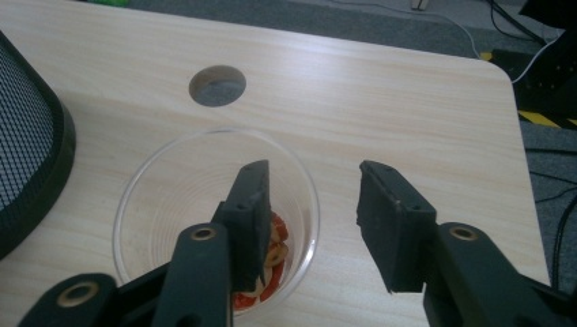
The picture puts the light wood table at (381, 87) at a depth of 25.5 centimetres.
The range from the camera to the waste bin at (27, 143) is 18.9 centimetres.
The spot at pixel (502, 192) sits 20.8 centimetres from the camera.
Between the spot at pixel (305, 19) and the spot at pixel (568, 164), the more distant from the lens is the spot at pixel (305, 19).
